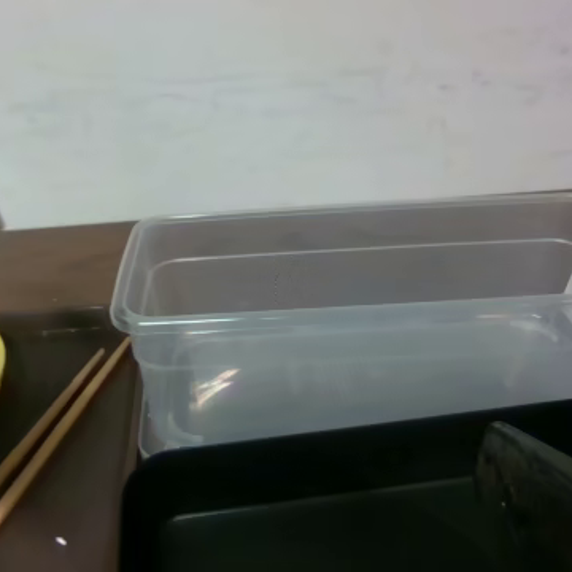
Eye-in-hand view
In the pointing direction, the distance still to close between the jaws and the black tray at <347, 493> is 131mm.
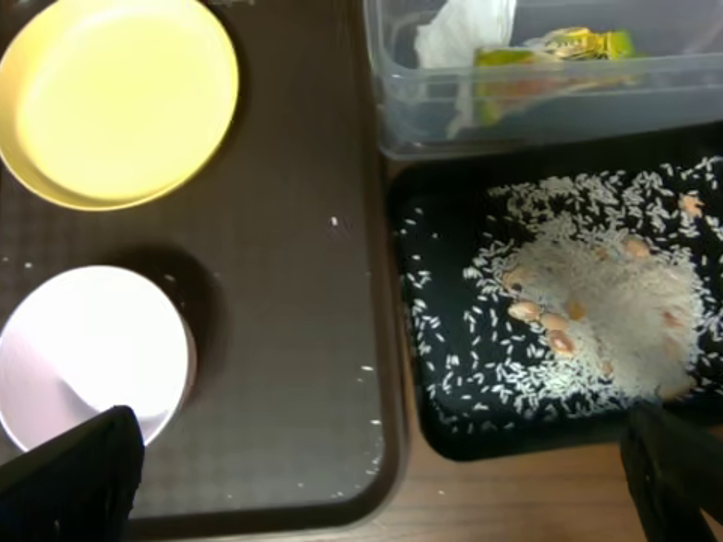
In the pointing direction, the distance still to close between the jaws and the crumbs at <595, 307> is 222mm.
